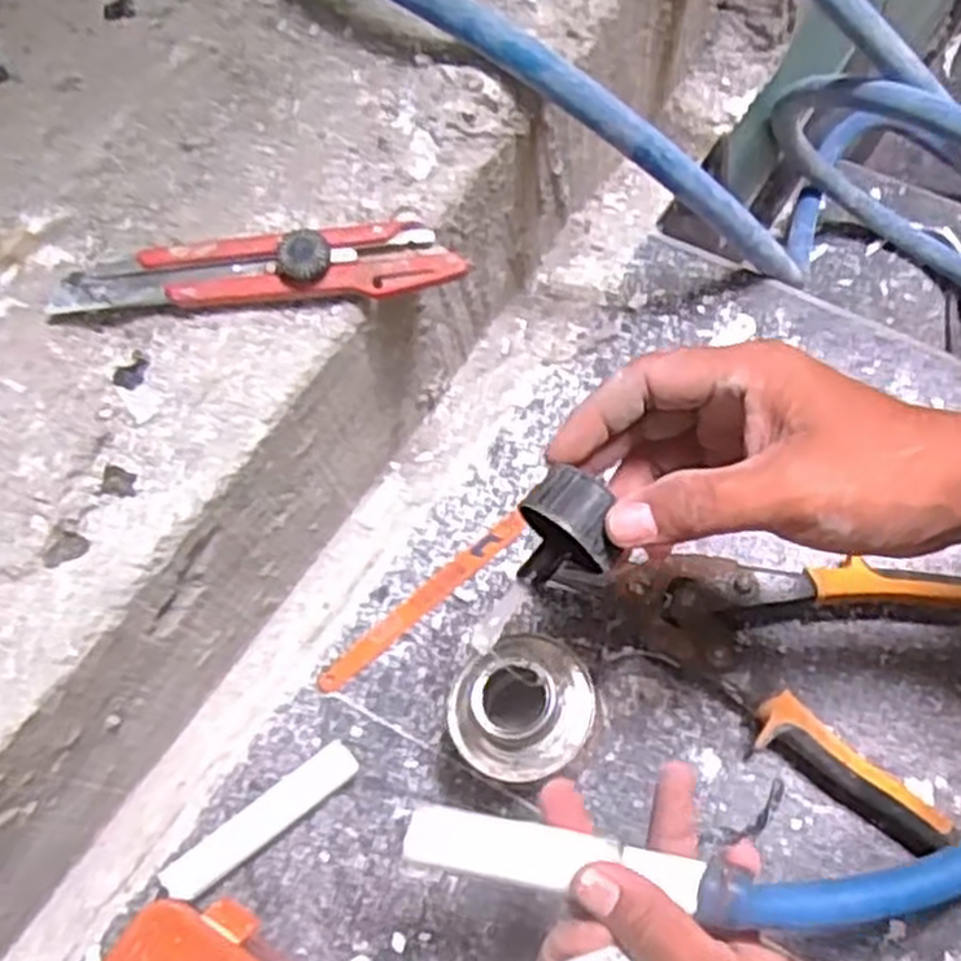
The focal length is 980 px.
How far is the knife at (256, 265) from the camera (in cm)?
42.2
